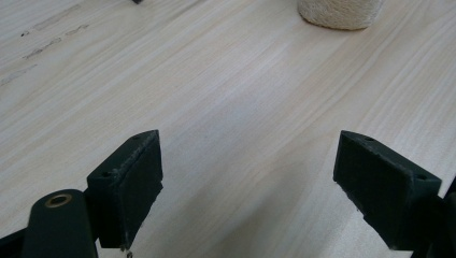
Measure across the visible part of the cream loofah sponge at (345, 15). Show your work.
Real span ~ 5.4 cm
Edges: (302, 15), (376, 15)
Span in pixels = 376 - 302 = 74 px
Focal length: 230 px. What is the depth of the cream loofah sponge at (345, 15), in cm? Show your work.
Depth = focal length * real span / span in pixels = 230 * 5.4 / 74 = 16.8 cm
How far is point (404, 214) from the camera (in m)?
0.065
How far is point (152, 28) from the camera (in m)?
0.187
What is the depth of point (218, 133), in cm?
14.8
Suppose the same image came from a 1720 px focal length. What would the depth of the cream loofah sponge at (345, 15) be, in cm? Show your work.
Depth = focal length * real span / span in pixels = 1720 * 5.4 / 74 = 125.5 cm
